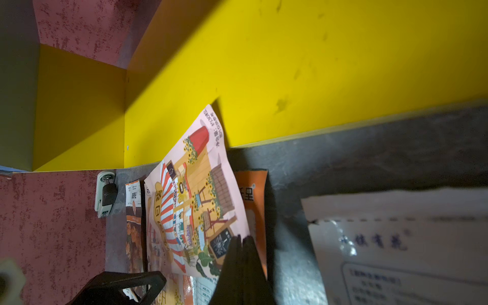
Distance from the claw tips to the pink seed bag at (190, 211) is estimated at 0.074m.
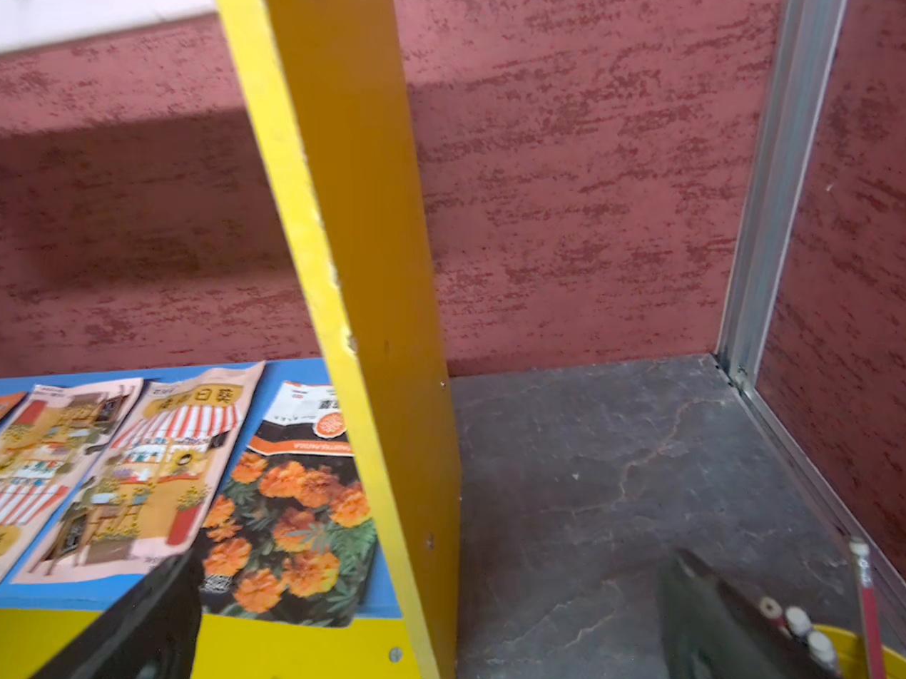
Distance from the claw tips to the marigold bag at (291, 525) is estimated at 0.218m.
